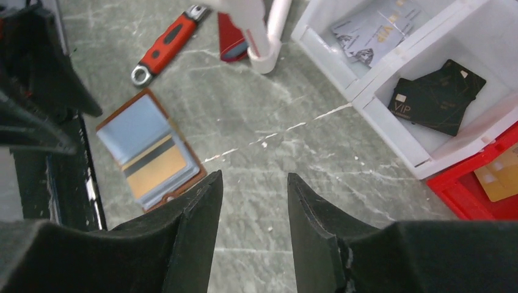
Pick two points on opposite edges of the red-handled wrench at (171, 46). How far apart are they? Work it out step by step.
Actual size ≈ 3.6 cm
Endpoints: (160, 37), (178, 52)
Apparent size = √((178 − 160)² + (52 − 37)²) = 23 px
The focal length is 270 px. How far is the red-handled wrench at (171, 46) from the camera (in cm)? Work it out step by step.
Depth = focal length × actual size / apparent size = 270 × 3.6 / 23 = 42.3 cm
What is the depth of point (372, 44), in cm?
36.1
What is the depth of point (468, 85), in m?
0.335
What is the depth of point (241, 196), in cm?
35.8
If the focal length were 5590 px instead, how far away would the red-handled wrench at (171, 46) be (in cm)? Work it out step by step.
Depth = focal length × actual size / apparent size = 5590 × 3.6 / 23 = 875.0 cm
